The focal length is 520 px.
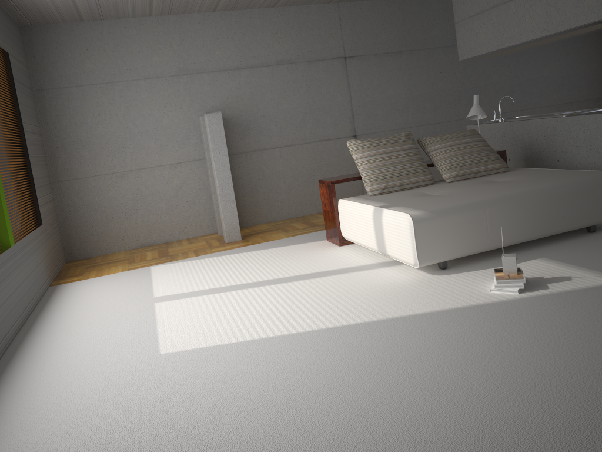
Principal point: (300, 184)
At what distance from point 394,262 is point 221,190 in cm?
276

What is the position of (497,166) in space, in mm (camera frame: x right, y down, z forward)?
(2125, -190, 5632)

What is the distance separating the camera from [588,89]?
9.49 meters

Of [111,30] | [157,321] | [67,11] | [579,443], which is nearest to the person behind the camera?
[579,443]

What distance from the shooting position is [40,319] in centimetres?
454

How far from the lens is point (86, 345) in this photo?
3717 mm

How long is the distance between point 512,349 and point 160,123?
5769 mm

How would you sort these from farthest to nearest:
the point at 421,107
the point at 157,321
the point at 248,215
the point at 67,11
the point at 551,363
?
1. the point at 421,107
2. the point at 248,215
3. the point at 67,11
4. the point at 157,321
5. the point at 551,363

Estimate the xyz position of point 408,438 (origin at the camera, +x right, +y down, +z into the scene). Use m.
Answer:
(0.43, 1.03, 2.10)

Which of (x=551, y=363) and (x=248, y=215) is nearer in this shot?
(x=551, y=363)

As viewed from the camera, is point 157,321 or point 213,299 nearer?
point 157,321

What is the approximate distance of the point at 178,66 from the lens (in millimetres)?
7326

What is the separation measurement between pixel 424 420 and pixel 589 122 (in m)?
4.62

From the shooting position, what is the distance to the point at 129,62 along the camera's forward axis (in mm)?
7129

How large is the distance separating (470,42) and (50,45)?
18.7 ft

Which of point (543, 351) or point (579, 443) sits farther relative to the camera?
point (543, 351)

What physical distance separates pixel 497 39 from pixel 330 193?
323cm

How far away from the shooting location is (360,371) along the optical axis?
8.98 feet

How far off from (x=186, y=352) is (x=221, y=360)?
0.33 meters

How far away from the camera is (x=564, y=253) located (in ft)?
13.8

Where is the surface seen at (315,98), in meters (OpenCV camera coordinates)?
(0.23, -1.31, 7.95)

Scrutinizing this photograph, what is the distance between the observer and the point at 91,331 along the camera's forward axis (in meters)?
4.02

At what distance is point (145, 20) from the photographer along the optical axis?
716 cm
